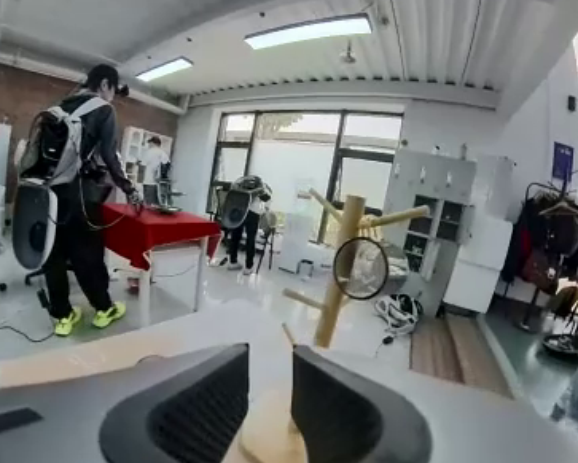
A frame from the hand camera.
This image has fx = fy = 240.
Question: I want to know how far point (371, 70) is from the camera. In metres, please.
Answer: ~2.68 metres

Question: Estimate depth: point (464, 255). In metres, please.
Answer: ~2.19 metres

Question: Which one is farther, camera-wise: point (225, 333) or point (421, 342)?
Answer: point (421, 342)

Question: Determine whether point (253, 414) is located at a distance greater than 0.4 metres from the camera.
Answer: nope

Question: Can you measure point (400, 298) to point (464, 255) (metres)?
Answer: ~0.80 metres

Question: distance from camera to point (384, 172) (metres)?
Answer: ~3.25 metres

